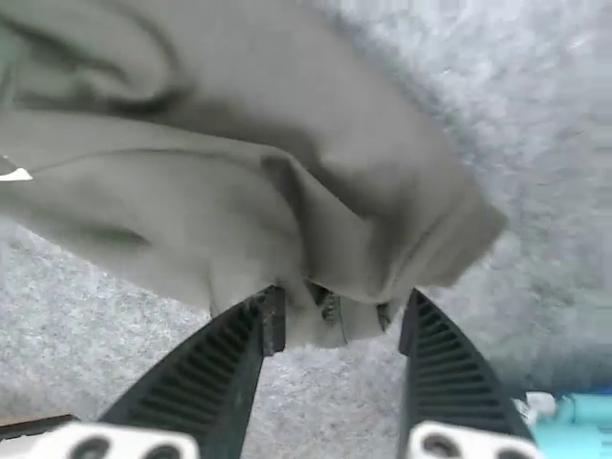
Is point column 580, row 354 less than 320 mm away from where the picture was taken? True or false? True.
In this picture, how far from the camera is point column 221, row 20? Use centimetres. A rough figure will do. Around 14 cm.
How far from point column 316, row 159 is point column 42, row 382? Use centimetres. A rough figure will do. Around 21 cm.
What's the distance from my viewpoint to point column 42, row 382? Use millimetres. Around 241 mm.
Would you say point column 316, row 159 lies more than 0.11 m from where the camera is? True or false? True.
